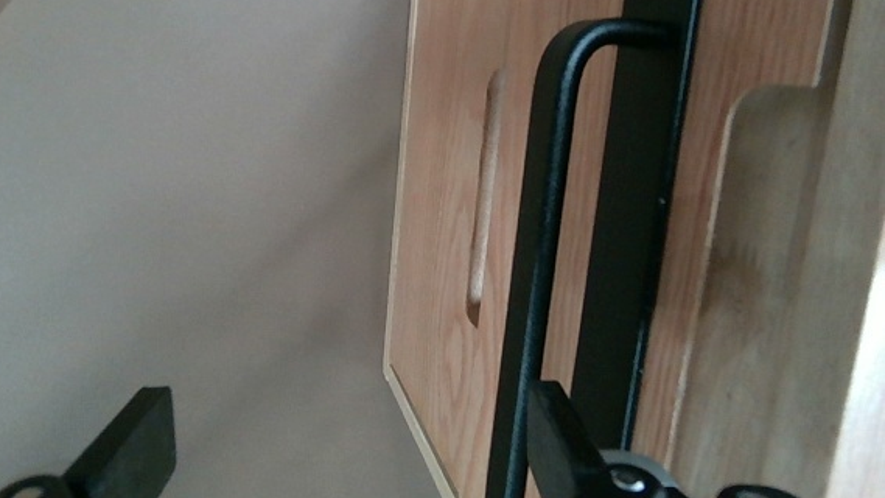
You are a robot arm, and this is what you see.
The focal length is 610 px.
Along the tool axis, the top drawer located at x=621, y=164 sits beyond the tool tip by 1.7 cm.
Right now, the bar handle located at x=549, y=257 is 6.2 cm from the gripper tips.
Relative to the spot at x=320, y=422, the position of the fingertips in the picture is higher.
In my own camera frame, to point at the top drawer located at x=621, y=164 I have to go up.
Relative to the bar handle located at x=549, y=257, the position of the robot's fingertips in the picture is lower.
